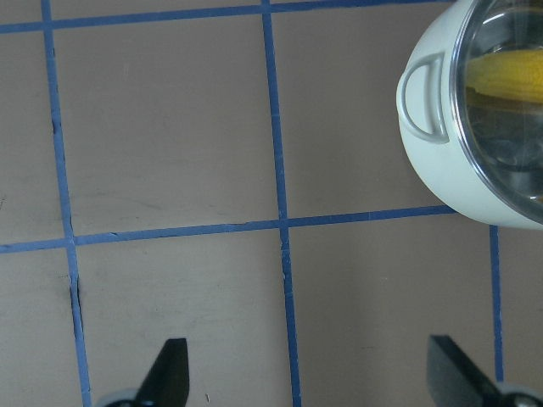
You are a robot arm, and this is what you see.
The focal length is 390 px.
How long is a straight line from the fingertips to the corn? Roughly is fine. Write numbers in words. Thirty-three centimetres.
